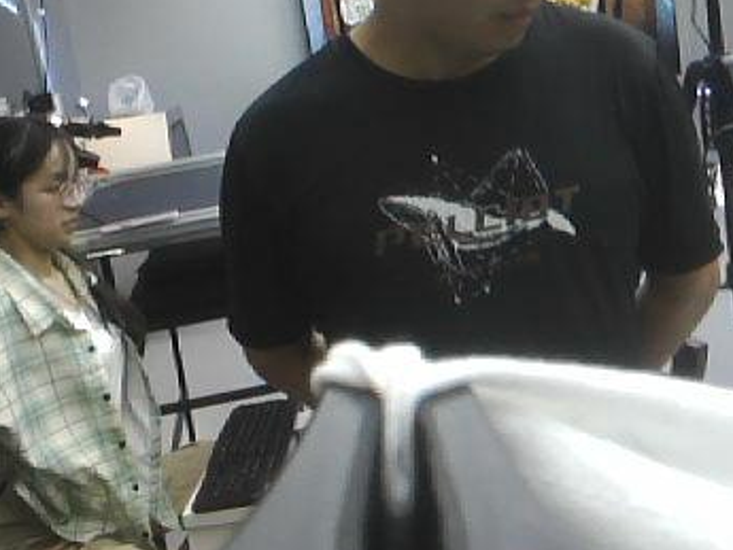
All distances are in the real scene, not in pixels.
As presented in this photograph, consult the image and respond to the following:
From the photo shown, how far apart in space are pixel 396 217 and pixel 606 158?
0.550 feet

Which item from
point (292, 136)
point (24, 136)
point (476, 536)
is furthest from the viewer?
point (24, 136)

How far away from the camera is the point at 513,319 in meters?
0.81

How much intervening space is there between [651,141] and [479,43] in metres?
0.18

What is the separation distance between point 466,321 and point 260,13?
3.76m

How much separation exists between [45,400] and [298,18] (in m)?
2.95

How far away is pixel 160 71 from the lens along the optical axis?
440.2 centimetres

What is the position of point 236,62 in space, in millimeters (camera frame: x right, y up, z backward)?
(-550, 901, -4400)

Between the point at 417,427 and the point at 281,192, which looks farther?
the point at 281,192

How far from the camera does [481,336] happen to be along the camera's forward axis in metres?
0.82

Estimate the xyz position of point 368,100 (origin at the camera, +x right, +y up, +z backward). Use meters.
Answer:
(0.001, 0.129, -0.769)

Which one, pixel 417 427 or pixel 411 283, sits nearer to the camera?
pixel 417 427

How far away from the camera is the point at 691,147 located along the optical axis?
84.7cm

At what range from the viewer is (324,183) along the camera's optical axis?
2.565 feet

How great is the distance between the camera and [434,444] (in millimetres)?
101

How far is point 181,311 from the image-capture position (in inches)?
104.19

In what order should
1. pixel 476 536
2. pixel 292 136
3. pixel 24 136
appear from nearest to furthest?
1. pixel 476 536
2. pixel 292 136
3. pixel 24 136

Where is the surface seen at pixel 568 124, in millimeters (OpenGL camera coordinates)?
(151, 113, -777)

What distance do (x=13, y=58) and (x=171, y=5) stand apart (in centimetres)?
68.7

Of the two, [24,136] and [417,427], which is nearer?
[417,427]

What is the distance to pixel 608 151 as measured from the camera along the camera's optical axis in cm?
79.2

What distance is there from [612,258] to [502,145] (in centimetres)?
13.5

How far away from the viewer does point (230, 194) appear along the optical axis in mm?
833
